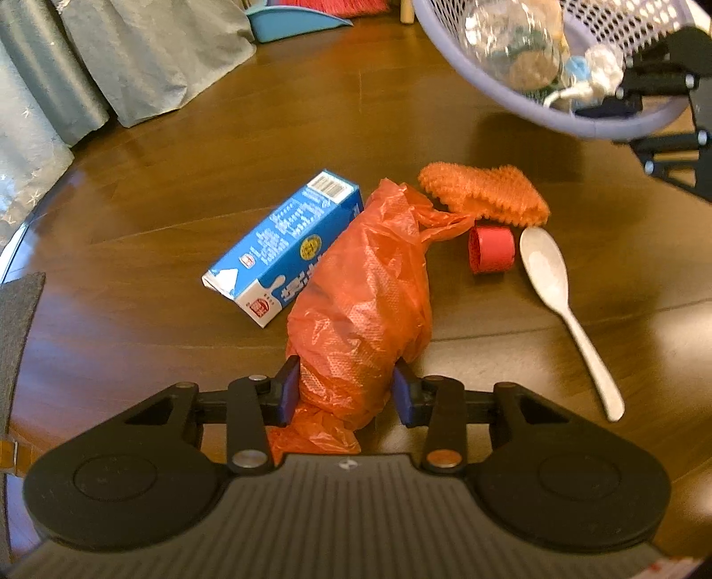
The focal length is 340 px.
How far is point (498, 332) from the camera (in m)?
0.218
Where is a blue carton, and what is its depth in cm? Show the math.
Pixel: (265, 270)
Edge pixels: (234, 300), (354, 184)
Size in pixels = sqrt((354 - 234)**2 + (300 - 184)**2) = 167 px
Real size ~ 11.7 cm
Depth = focal length * real size / size in pixels = 340 * 11.7 / 167 = 23.8 cm
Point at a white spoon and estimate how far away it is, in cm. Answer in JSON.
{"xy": [540, 252], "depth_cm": 22.1}
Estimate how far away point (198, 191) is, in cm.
35.8
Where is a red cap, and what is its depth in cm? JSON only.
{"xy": [490, 246], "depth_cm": 21.7}
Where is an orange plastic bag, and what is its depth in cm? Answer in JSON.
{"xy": [362, 312], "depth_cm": 13.8}
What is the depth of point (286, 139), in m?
0.375
